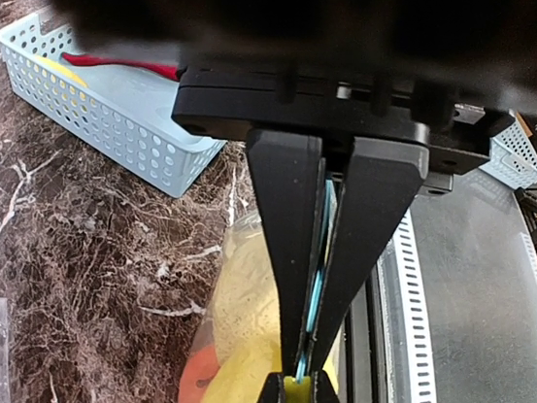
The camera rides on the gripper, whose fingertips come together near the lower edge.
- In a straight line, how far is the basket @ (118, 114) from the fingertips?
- approx. 24.6 centimeters
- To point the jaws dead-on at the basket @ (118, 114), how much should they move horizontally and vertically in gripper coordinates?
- left: 14.5 centimeters; up: 6.0 centimeters
